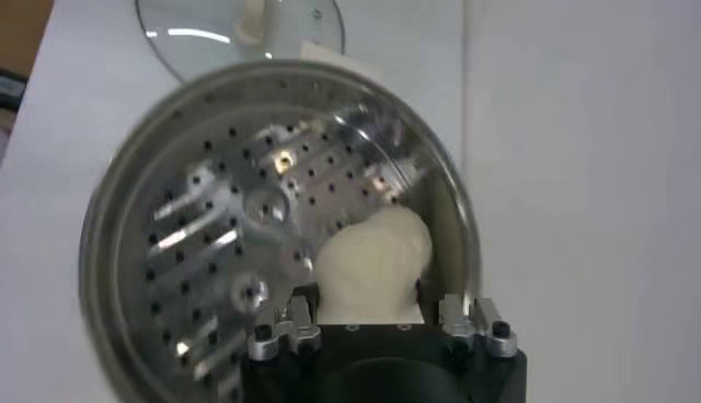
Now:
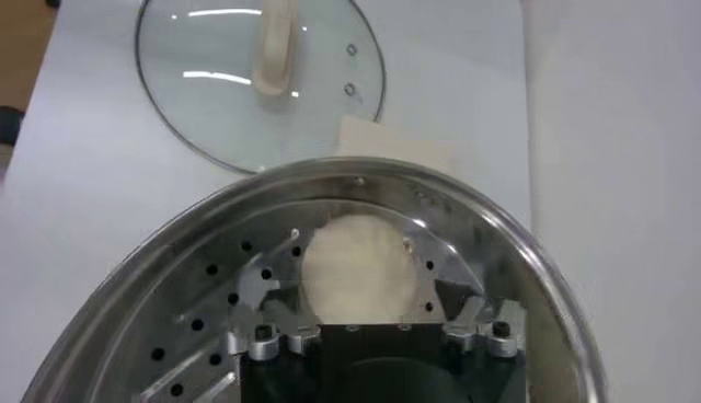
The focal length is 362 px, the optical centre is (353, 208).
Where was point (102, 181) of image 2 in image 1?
[108, 104]
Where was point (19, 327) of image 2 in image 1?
[43, 213]
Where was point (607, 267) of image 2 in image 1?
[514, 195]
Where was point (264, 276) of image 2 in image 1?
[245, 156]
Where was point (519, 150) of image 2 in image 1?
[455, 108]
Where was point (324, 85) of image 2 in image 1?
[294, 42]
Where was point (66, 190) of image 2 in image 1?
[78, 108]
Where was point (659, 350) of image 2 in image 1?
[543, 249]
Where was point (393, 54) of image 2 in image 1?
[352, 21]
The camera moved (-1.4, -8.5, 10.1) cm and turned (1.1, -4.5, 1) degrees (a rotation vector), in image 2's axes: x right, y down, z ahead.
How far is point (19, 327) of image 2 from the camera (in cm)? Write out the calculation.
Same point in image 1: (43, 213)
Lens distortion: small
Without the rotation = (43, 213) rotated by (-1.1, 4.5, -1) degrees = (89, 224)
Disparity in y = 224 - 327 = -103 px
Pixels from centre = 224 - 208 = 16 px
Depth = (focal length * move down - pixels from centre * move ahead) / disparity = (362 * (-8.5) - 16 * 10.1) / (-103) = (-3077 - 161.6) / (-103) = -3238.6 / (-103) = 31.4 cm
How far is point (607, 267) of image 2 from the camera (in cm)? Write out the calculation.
Same point in image 1: (514, 195)
Lens distortion: small
Without the rotation = (514, 195) rotated by (-1.1, 4.5, -1) degrees = (549, 198)
Disparity in y = 198 - 267 = -69 px
Pixels from centre = 198 - 208 = -10 px
Depth = (focal length * move down - pixels from centre * move ahead) / disparity = (362 * (-8.5) - (-10) * 10.1) / (-69) = (-3077 - (-101)) / (-69) = -2976 / (-69) = 43.1 cm
